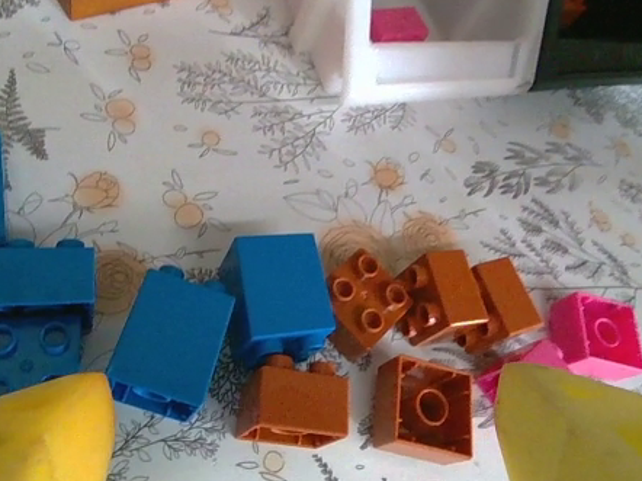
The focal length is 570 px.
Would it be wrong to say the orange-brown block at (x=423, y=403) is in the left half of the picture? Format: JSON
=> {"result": "yes"}
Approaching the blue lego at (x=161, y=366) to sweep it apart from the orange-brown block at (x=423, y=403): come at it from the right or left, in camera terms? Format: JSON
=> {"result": "right"}
